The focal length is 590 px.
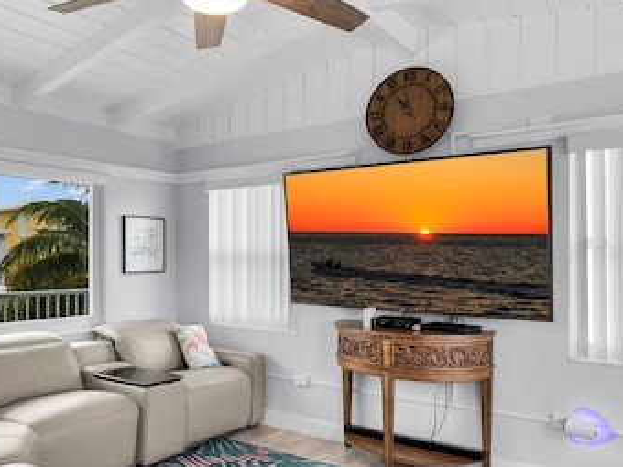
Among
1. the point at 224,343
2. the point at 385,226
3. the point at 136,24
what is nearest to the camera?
the point at 136,24

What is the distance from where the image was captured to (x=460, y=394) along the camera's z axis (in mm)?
4032

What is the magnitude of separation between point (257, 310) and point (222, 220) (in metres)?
0.84

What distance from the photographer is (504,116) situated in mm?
3955

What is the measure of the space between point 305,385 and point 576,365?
72.5 inches

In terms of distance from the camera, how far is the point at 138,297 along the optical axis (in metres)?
4.93

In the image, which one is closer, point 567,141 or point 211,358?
point 567,141

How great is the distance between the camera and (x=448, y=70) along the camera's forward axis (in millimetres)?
4123

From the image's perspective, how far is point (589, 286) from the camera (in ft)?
12.2

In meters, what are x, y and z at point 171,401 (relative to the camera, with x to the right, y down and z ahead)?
(-0.93, 1.12, 3.74)

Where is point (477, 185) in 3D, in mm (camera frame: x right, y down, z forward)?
(1000, -289, 3927)

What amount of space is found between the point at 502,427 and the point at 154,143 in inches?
138

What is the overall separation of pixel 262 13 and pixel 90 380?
2.64 metres

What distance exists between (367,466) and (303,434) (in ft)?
2.43

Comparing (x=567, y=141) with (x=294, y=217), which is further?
(x=294, y=217)

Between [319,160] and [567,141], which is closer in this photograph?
[567,141]

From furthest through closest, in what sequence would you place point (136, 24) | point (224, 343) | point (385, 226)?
point (224, 343) → point (385, 226) → point (136, 24)

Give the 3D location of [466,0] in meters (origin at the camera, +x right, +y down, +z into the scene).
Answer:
(0.87, -1.36, 3.72)

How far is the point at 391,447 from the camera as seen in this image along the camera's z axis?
3760 mm

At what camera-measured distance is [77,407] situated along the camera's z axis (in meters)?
3.18

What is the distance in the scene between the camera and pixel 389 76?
14.1 ft

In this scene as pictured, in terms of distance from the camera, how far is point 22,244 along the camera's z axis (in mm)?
4196

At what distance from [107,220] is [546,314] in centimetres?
324
